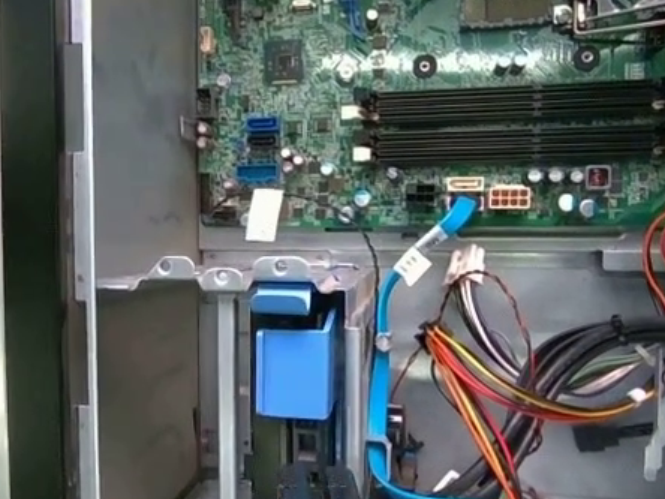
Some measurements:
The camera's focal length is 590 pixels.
What distance separates the spot at (307, 56) from the camera (centimeters)?
Answer:
31.3 centimetres
How far back from the spot at (32, 27) is the spot at (146, 486) along the optical axis (centimeters)?
Answer:
8.5 centimetres
Find the distance between the spot at (217, 140) and the camera. Use centimeters.
Answer:
32.0 centimetres
Depth estimate for the spot at (110, 191), please. Use centimeters.
Answer:
23.3 centimetres
How much distance lies between the spot at (32, 27) and the spot at (295, 399), point to point (centimeters)?
Answer:
13.3 centimetres
